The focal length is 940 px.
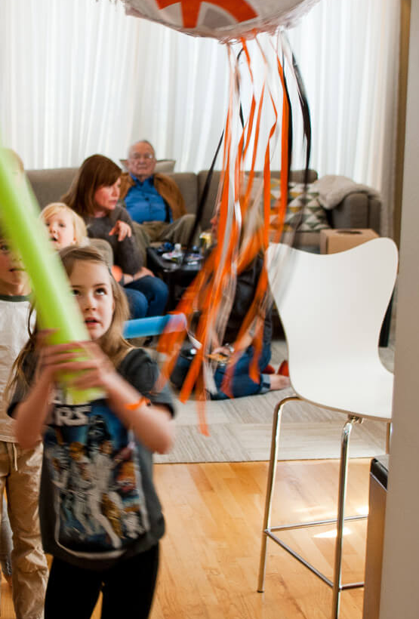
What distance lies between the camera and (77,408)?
4.49 feet

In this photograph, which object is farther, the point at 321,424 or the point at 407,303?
the point at 321,424

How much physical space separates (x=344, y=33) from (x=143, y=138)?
1.58 metres

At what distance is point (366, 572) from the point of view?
2.02 meters

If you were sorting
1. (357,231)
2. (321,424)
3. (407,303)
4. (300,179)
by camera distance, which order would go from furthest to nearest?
(357,231) → (321,424) → (407,303) → (300,179)

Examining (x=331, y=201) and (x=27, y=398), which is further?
(x=331, y=201)

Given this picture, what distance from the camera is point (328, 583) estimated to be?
7.74ft

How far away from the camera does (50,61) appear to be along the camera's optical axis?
6.26 meters

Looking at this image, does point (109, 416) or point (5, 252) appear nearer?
point (109, 416)

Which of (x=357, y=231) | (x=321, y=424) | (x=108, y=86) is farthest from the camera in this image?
(x=108, y=86)

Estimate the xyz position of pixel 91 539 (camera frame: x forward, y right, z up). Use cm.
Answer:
(144, -18, -34)

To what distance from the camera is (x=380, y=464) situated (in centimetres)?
198

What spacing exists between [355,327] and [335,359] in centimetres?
11

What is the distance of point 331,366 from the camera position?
2.49 meters

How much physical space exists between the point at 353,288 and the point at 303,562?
707 millimetres

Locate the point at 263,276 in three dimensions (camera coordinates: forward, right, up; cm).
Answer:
(71, 4, 3)

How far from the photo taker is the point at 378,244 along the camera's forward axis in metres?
2.54

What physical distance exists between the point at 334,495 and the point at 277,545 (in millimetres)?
386

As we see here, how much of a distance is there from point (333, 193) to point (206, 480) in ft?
9.31

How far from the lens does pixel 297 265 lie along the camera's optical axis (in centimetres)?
260

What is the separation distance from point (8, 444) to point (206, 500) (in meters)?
1.11

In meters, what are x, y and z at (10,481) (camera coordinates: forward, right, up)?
(2.15, -0.45, -0.39)

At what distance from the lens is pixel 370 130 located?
665 cm
